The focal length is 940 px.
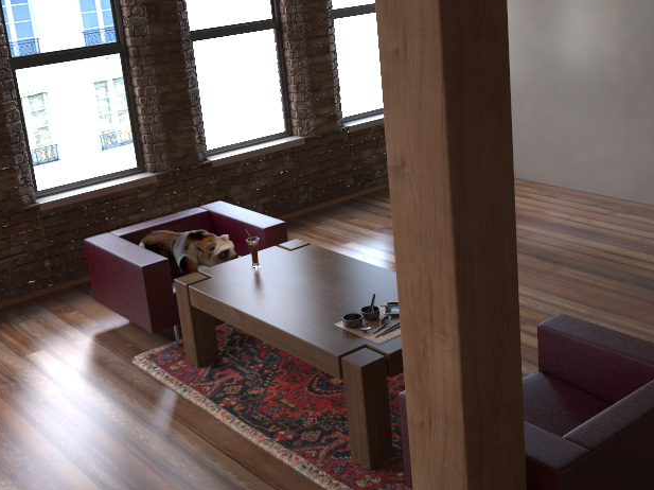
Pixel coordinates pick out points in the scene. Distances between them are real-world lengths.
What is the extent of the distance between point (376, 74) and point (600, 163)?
230 cm

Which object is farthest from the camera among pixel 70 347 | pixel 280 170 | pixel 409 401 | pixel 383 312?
pixel 280 170

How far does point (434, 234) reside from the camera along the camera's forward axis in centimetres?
295

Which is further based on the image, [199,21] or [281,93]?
[281,93]

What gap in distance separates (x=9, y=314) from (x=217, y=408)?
2.42 meters

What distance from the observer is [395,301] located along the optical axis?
196 inches

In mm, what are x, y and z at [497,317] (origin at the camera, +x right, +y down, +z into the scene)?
(564, 239, 3088)

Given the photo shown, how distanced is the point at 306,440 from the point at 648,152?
4.40 metres

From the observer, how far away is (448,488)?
128 inches

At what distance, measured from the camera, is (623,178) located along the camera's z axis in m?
7.98

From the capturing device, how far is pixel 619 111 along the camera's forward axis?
7.82 m

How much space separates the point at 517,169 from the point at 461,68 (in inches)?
250

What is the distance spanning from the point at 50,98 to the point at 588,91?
14.6 ft

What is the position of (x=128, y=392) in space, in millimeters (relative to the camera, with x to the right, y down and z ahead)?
(-1134, 846, 5533)

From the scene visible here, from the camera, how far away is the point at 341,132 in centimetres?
864

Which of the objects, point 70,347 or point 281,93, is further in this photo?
point 281,93

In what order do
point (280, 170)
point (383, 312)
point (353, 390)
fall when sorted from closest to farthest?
point (353, 390) → point (383, 312) → point (280, 170)

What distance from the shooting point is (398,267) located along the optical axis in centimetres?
315

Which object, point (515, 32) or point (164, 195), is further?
point (515, 32)

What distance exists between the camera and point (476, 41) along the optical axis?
2.77 metres

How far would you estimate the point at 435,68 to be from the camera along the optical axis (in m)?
2.74

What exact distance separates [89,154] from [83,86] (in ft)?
1.73

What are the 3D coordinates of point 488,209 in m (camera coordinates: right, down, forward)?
(0.51, -0.11, 2.95)
